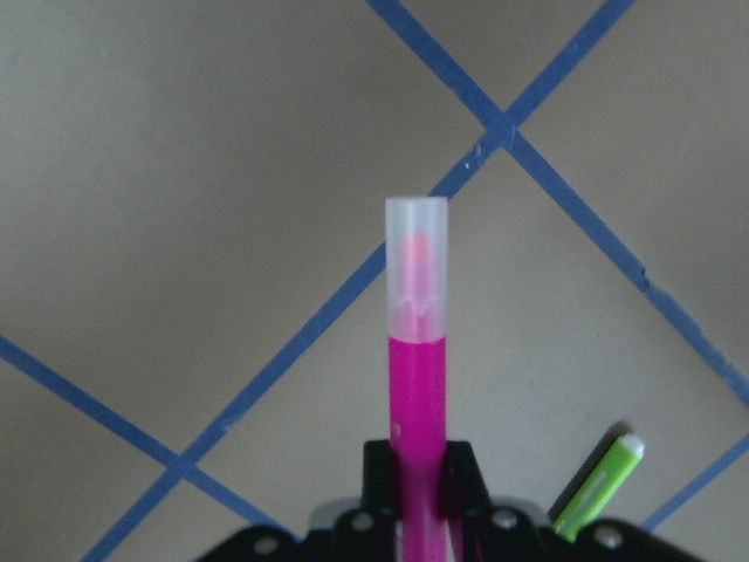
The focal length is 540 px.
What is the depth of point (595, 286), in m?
0.278
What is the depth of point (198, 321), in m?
0.269
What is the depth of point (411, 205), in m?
0.141
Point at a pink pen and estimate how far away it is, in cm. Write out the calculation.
Location: (414, 219)
Edge pixels: (390, 379), (445, 379)
Span in the image = 445 - 390 = 55 px
Physical span ≈ 1.5 cm
Distance = focal length · physical span / span in the image = 540 · 1.5 / 55 = 14.7 cm
